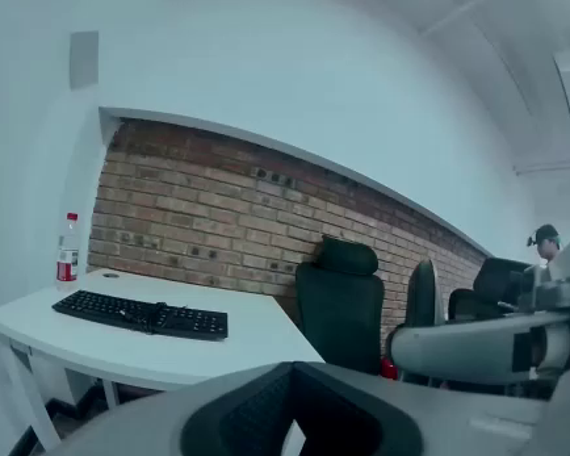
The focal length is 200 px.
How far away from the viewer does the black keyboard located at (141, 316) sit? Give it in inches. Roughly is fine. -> 15
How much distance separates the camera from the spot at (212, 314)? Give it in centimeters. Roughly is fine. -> 47
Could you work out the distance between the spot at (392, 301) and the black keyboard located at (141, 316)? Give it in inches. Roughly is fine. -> 52
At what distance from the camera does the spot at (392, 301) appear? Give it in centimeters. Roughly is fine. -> 114
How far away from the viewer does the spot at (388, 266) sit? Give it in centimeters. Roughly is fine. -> 113
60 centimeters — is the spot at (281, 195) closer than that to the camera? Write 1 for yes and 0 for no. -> 0
